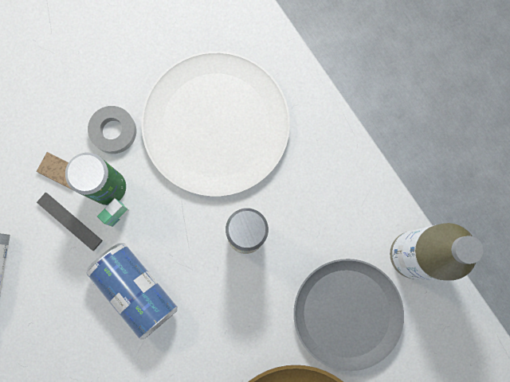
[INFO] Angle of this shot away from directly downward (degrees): 8
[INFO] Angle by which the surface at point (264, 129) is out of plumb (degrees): 90
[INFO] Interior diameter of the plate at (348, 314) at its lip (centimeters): 14.8
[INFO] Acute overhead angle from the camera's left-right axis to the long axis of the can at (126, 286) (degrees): 49
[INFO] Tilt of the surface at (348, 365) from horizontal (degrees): 46
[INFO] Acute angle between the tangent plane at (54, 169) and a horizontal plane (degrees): 0
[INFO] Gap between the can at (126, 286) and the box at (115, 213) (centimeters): 3.0
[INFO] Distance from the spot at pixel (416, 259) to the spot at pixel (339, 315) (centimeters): 16.4
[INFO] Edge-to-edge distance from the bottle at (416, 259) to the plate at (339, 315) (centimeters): 1.8
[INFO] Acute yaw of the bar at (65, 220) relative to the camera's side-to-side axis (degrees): 40
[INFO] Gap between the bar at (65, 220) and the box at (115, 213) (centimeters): 2.4
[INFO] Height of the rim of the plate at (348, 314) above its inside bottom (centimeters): 1.4
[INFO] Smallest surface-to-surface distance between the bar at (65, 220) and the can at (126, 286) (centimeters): 2.1
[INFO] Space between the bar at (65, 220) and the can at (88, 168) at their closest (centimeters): 3.7
